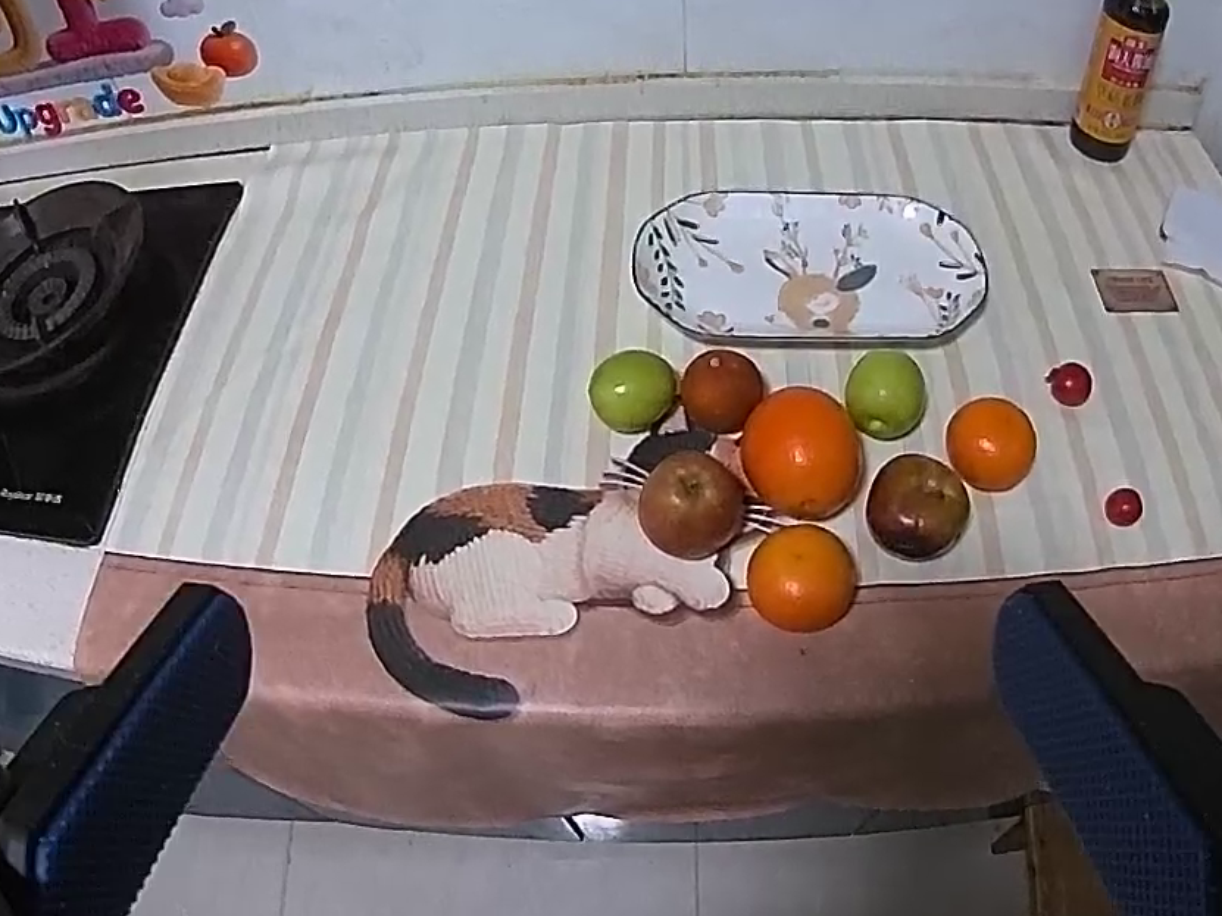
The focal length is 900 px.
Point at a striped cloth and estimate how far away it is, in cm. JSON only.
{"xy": [390, 343], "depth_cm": 69.5}
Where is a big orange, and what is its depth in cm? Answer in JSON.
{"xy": [805, 449], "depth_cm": 53.3}
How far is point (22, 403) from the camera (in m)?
0.671
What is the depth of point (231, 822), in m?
1.121
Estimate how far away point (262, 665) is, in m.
0.522
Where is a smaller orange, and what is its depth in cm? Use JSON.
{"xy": [805, 577], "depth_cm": 49.6}
